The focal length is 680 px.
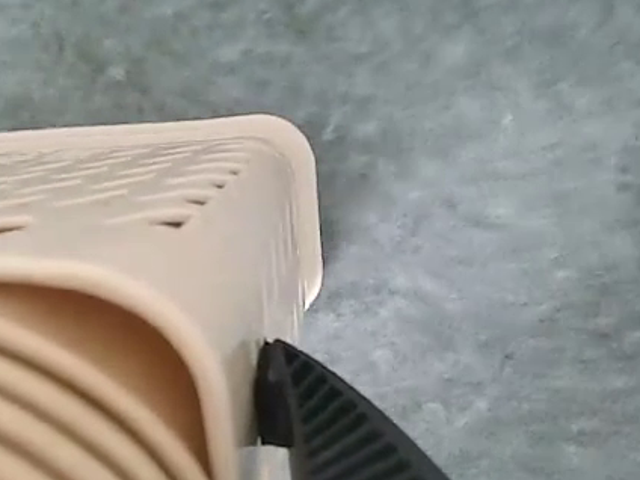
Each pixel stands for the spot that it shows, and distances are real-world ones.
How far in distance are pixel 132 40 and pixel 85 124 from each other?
0.117ft

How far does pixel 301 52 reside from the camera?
9.59 inches

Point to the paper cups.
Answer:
[17, 388]

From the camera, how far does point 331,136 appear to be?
24.7 cm

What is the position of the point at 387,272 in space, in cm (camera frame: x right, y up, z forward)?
(2.5, -1.2, 25.3)

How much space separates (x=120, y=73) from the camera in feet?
0.815

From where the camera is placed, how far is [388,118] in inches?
9.65

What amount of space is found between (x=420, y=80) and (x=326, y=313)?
0.091 meters

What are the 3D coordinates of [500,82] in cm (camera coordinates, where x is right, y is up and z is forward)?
(6.2, 5.5, 24.2)

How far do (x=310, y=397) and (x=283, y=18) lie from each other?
16.6 centimetres

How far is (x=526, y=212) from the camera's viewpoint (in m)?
0.247

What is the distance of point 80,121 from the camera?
9.89 inches

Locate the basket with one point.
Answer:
(139, 192)

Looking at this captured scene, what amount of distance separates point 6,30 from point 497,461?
9.63 inches

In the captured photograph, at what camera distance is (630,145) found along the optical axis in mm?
242

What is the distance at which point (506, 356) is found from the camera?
0.842ft
